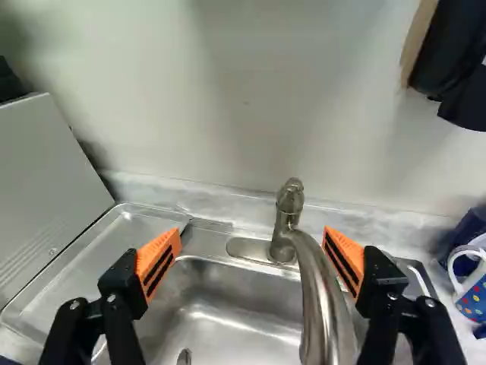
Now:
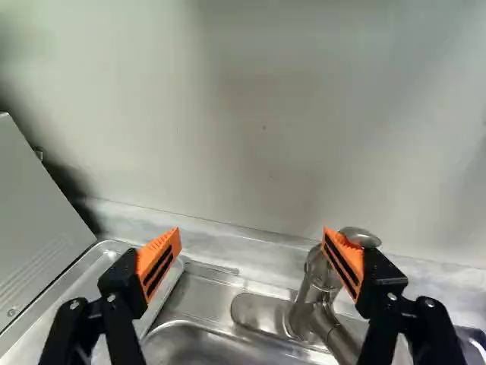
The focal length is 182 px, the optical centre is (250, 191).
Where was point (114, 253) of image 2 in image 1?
[129, 214]
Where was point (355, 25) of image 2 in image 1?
[303, 29]
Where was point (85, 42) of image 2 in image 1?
[111, 37]
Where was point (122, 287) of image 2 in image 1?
on the gripper
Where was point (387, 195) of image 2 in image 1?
[338, 153]
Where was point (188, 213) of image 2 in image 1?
[191, 177]
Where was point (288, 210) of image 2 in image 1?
[269, 169]
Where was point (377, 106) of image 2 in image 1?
[323, 86]
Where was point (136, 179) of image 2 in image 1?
[147, 149]
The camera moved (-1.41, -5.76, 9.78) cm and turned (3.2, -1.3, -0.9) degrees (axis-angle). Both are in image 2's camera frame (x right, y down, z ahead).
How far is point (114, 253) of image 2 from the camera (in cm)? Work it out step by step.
Match in image 1: (129, 214)
Lens distortion: small
Without the rotation = (129, 214) rotated by (-3.2, 1.3, 0.9) degrees = (133, 222)
Shift in y = 222 - 253 = -31 px
Pixels from centre = 222 - 191 = 31 px
Depth = (focal length * move down - pixels from centre * move ahead) / shift = (182 * (-5.76) - 31 * 9.78) / (-31) = (-1048.32 - 303.18) / (-31) = -1351.5 / (-31) = 43.6 cm
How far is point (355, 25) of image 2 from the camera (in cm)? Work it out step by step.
Match in image 1: (303, 29)
Lens distortion: small
Without the rotation = (303, 29) rotated by (-3.2, 1.3, 0.9) degrees = (307, 46)
Shift in x = 307 - 355 = -48 px
Pixels from centre = 307 - 250 = 57 px
Depth = (focal length * move right - pixels from centre * move ahead) / shift = (182 * (-1.41) - 57 * 9.78) / (-48) = (-256.62 - 557.46) / (-48) = -814.08 / (-48) = 17.0 cm
